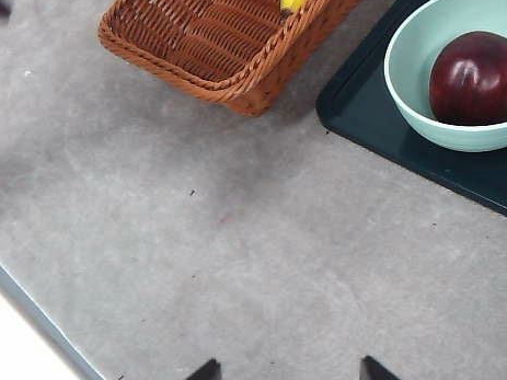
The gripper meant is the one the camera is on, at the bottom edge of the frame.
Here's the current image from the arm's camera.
lateral correction for the glossy maroon plum: Right
vertical gripper jog to the glossy maroon plum in wrist frame: 6 cm up
remaining gripper advance to the glossy maroon plum: 22 cm
